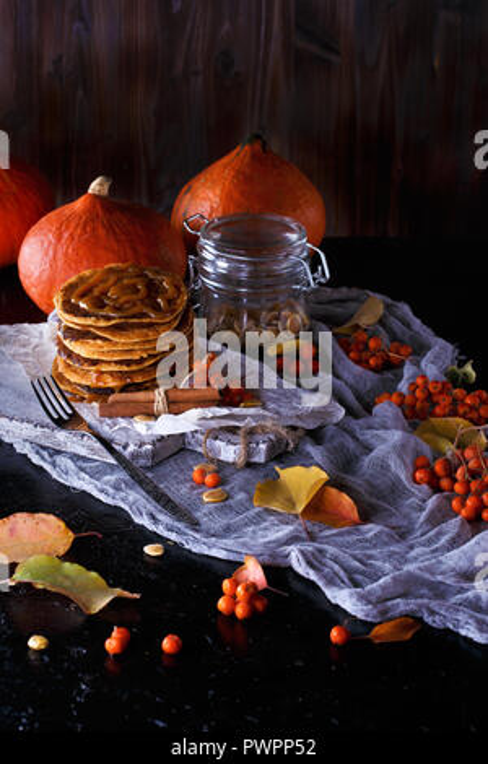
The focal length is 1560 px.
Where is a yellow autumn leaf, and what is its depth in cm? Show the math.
Pixel: (69, 582)
Endpoints: (18, 564), (135, 599)
Size in pixels = sqrt((135 - 18)^2 + (599 - 564)^2) = 122 px
Physical size ≈ 8.9 cm
Depth = focal length * physical size / size in pixels = 1560 * 8.9 / 122 = 113.8 cm
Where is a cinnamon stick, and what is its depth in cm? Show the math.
Pixel: (147, 408)
Endpoints: (98, 410), (213, 405)
Size in pixels = sqrt((213 - 98)^2 + (410 - 405)^2) = 115 px
Physical size ≈ 9.6 cm
Depth = focal length * physical size / size in pixels = 1560 * 9.6 / 115 = 130.2 cm
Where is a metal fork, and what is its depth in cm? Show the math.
Pixel: (80, 425)
Endpoints: (31, 381), (197, 524)
Size in pixels = sqrt((197 - 31)^2 + (524 - 381)^2) = 219 px
Physical size ≈ 18.5 cm
Depth = focal length * physical size / size in pixels = 1560 * 18.5 / 219 = 131.8 cm
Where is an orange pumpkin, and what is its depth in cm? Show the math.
Pixel: (95, 243)
Endpoints: (18, 259), (169, 225)
Size in pixels = sqrt((169 - 18)^2 + (259 - 225)^2) = 155 px
Physical size ≈ 15.1 cm
Depth = focal length * physical size / size in pixels = 1560 * 15.1 / 155 = 152.0 cm
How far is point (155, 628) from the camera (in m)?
1.114
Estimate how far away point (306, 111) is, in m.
1.832
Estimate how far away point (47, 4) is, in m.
1.746
